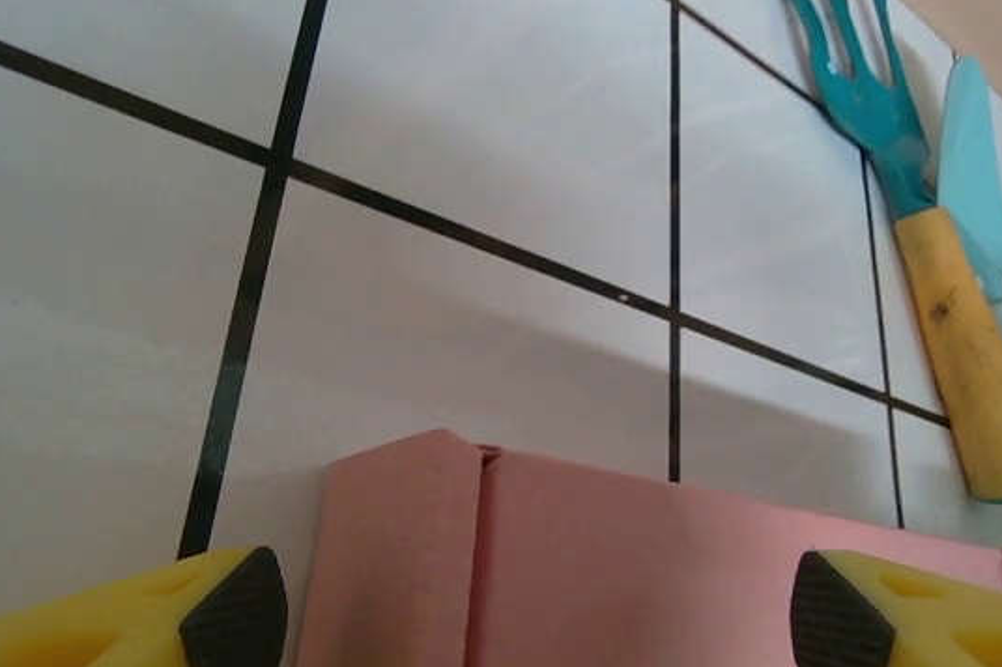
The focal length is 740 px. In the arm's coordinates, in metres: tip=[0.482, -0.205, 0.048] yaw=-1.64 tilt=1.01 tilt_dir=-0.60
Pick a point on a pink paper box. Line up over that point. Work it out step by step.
Pink paper box: pixel (513, 604)
Spot straight below the gripper: (538, 583)
Offset right in the image ≈ -0.007 m
Offset up in the image ≈ -0.002 m
Image right, in the arm's axes = (cos(yaw), sin(yaw)) = (cos(-1.64), sin(-1.64)) = (-0.069, -0.998)
Image up, in the arm's axes = (-sin(yaw), cos(yaw)) = (0.998, -0.069)
Move = offset right * image right + offset up * image up = -0.007 * (-0.069, -0.998) + (-0.002) * (0.998, -0.069) = (-0.002, 0.007) m
Goal = tip + move = (0.482, -0.205) + (-0.002, 0.007) = (0.480, -0.198) m
Length of the move = sqrt((-0.002)^2 + 0.007^2) = 0.007 m
Lined up already (within 0.02 m)? 0.007 < 0.02, so yes
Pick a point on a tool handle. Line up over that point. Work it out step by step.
Tool handle: pixel (993, 426)
Spot straight below the gripper: (538, 583)
Offset right in the image ≈ 0.204 m
Offset up in the image ≈ 0.048 m
Image right, in the arm's axes = (cos(yaw), sin(yaw)) = (cos(-1.64), sin(-1.64)) = (-0.069, -0.998)
Image up, in the arm's axes = (-sin(yaw), cos(yaw)) = (0.998, -0.069)
Move = offset right * image right + offset up * image up = 0.204 * (-0.069, -0.998) + 0.048 * (0.998, -0.069) = (0.034, -0.207) m
Goal = tip + move = (0.482, -0.205) + (0.034, -0.207) = (0.516, -0.412) m
Length of the move = sqrt(0.034^2 + (-0.207)^2) = 0.210 m
Lined up already (within 0.02 m)? 0.210 >= 0.02, so no
